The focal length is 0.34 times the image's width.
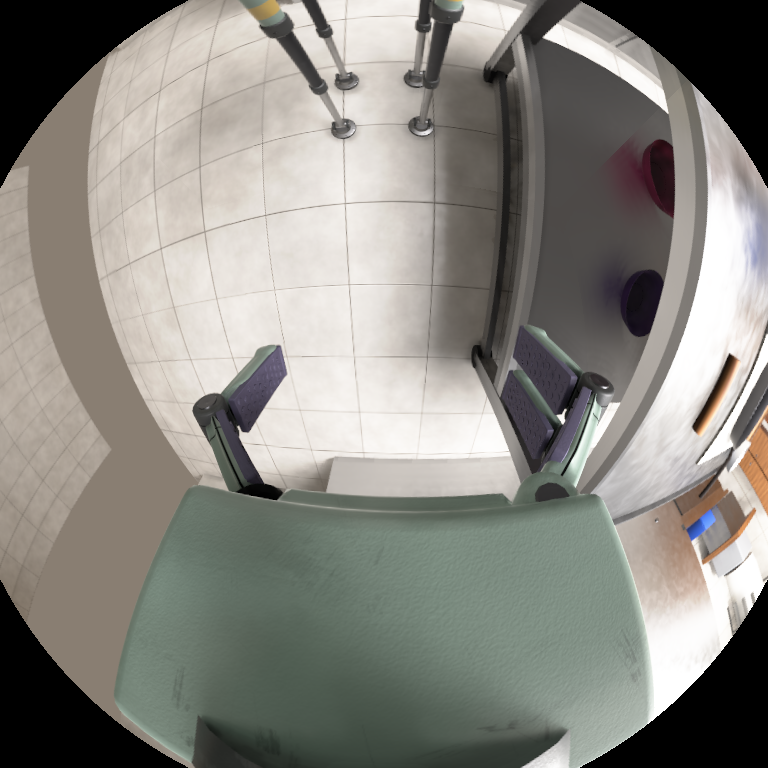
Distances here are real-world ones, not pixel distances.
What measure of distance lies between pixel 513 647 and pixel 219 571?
0.137 ft

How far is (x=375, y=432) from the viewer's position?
5.001 feet

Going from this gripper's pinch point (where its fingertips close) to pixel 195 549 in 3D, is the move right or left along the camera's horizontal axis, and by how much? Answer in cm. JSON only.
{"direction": "left", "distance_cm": 3.7}

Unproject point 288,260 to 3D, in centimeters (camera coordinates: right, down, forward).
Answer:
(-41.2, -53.3, 98.2)

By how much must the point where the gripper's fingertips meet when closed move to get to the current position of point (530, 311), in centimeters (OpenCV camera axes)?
(45.3, -21.5, 57.5)

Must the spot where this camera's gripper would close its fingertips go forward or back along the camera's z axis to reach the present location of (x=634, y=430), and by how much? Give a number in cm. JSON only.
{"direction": "forward", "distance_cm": 11.4}

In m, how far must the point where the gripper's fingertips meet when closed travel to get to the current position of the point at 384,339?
1.071

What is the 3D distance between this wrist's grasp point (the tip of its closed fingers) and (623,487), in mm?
616

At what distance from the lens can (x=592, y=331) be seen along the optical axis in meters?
0.714

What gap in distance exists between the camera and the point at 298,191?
810mm

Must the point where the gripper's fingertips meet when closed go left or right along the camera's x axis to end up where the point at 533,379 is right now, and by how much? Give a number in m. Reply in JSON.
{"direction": "right", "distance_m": 0.060}

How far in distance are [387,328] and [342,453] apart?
0.914m

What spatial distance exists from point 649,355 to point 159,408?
8.520 ft

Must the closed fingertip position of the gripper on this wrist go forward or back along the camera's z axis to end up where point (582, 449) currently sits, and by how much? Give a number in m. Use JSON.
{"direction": "back", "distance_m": 0.077}

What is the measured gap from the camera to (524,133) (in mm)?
408

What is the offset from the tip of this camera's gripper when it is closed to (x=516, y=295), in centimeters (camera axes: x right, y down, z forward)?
(39.7, -25.8, 56.0)

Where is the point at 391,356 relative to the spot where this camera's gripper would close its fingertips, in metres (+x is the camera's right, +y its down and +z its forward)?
(0.029, -0.119, 1.102)

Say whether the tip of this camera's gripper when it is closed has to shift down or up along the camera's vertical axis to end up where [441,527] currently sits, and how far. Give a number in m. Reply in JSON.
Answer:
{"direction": "down", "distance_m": 0.034}

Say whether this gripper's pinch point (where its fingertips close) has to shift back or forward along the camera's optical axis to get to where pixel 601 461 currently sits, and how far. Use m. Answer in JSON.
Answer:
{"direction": "forward", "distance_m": 0.181}

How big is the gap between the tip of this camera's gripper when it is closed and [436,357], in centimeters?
112.6
